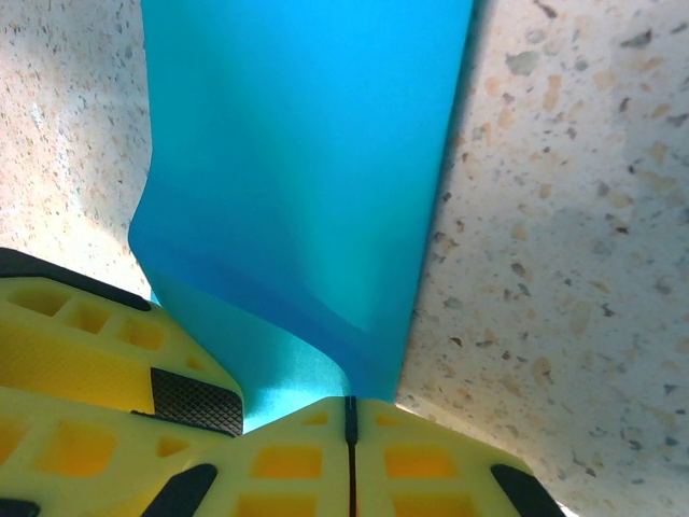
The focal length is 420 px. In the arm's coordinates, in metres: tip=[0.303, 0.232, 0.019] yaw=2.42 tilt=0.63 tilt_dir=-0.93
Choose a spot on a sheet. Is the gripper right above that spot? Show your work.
Sheet: at (301, 163)
Spot straight below the gripper: (372, 399)
Error right in the image ≈ -0.018 m
Error up in the image ≈ 0.054 m
Image right, in the arm's axes = (cos(yaw), sin(yaw)) = (cos(2.42), sin(2.42)) = (-0.751, 0.661)
Image up, in the arm's axes = (-sin(yaw), cos(yaw)) = (-0.661, -0.751)
Move = error right × image right + error up × image up = -0.018 × (-0.751, 0.661) + 0.054 × (-0.661, -0.751) = (-0.022, -0.052) m
Goal = tip + move = (0.303, 0.232) + (-0.022, -0.052) = (0.281, 0.180) m
Length of the move = √((-0.022)² + (-0.052)²) = 0.056 m
Lined up (within 0.02 m)? 0.056 ≥ 0.02, so no
